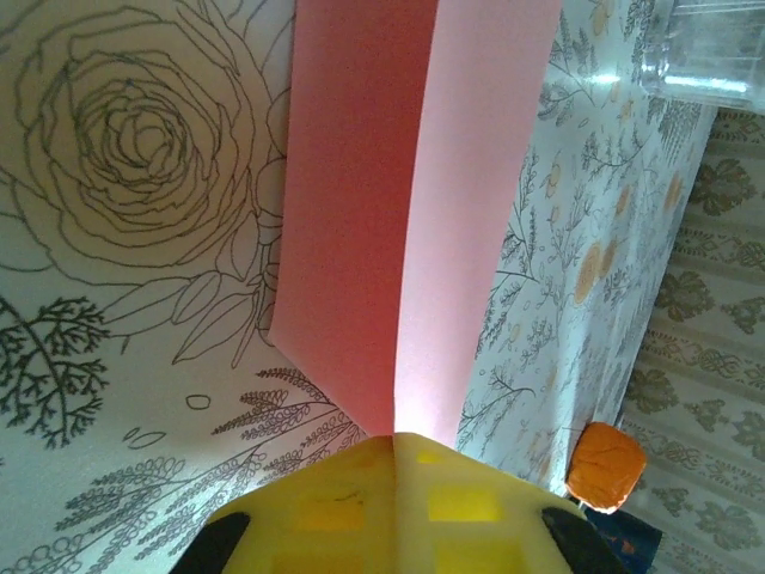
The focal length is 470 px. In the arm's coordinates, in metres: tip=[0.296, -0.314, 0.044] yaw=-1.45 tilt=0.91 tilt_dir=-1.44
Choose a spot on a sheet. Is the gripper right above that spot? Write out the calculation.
Sheet: at (395, 215)
Going straight down, the gripper lands at: (302, 404)
Offset right in the picture ≈ 0.004 m
Offset up in the picture ≈ 0.049 m
Picture right, in the arm's axes = (cos(yaw), sin(yaw)) = (cos(-1.45), sin(-1.45)) = (0.121, -0.993)
Picture up, in the arm's axes = (-sin(yaw), cos(yaw)) = (0.993, 0.121)
Move = offset right × picture right + offset up × picture up = 0.004 × (0.121, -0.993) + 0.049 × (0.993, 0.121) = (0.049, 0.002) m
Goal = tip + move = (0.296, -0.314) + (0.049, 0.002) = (0.345, -0.312) m
Length of the move = √(0.049² + 0.002²) = 0.049 m
Lined up (within 0.02 m)? 0.049 ≥ 0.02, so no
